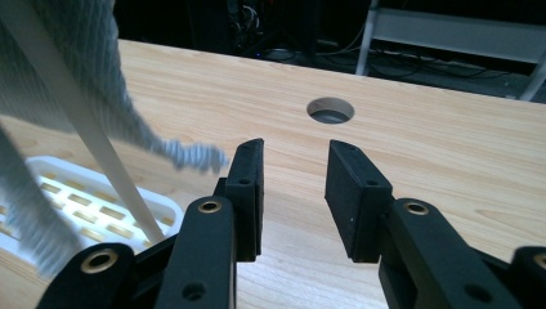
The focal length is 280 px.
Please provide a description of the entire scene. Two dark gripper jaws extend over a table with a light wood-grain surface that has a round hole in it. On the left, grey fabric hangs beside a pale bar, above a white slotted object. Behind the table, there is a dim area with cables and metal framing.
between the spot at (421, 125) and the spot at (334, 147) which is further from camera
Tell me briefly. The spot at (421, 125), by depth.
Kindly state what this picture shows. The picture shows an open gripper above a wooden-looking table, with grey fabric and a white slotted object at the left.
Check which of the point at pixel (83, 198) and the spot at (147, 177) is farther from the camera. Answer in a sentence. The spot at (147, 177) sits farther back.
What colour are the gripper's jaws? The gripper's jaws are black.
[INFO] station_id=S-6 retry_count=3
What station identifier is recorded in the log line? The recorded station identifier is S-6.
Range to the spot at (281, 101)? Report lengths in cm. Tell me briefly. Looks like 31.3 centimetres.
